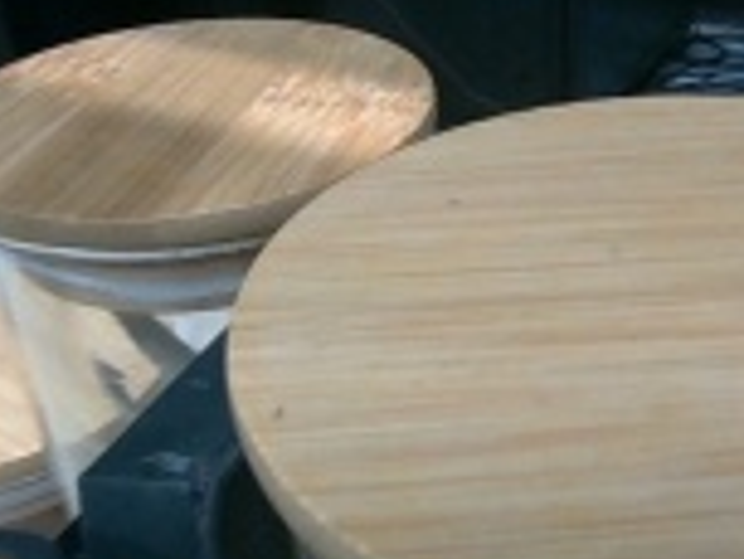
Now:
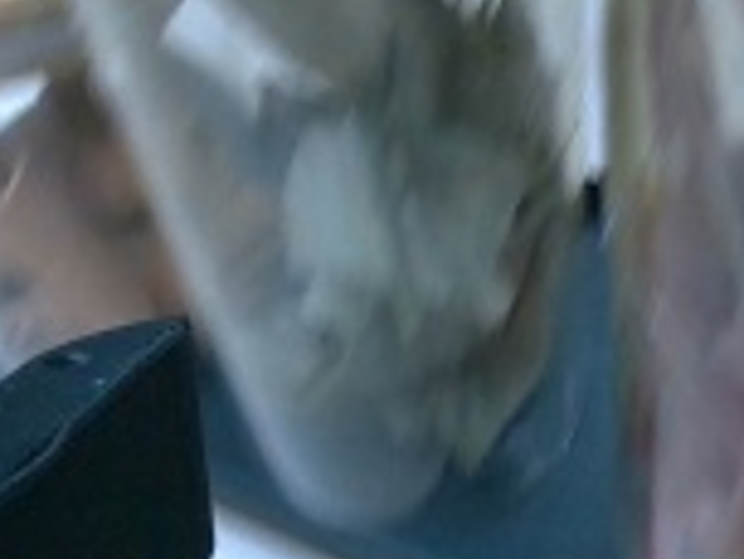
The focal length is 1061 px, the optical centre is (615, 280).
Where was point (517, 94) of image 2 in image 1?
hidden
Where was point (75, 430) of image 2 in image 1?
on the gripper
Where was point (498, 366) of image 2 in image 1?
out of view
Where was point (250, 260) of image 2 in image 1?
out of view
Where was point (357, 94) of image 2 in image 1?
out of view
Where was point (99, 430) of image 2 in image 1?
on the gripper
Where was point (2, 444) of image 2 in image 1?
on the gripper
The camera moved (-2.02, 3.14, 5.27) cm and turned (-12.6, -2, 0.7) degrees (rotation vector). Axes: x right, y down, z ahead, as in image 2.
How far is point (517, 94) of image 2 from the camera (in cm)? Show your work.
In image 1: hidden, so can't triangulate
Depth by eye ≈ 13.8 cm
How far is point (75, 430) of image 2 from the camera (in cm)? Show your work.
In image 1: it moves with the camera, so can't triangulate
Depth by eye ≈ 6.9 cm
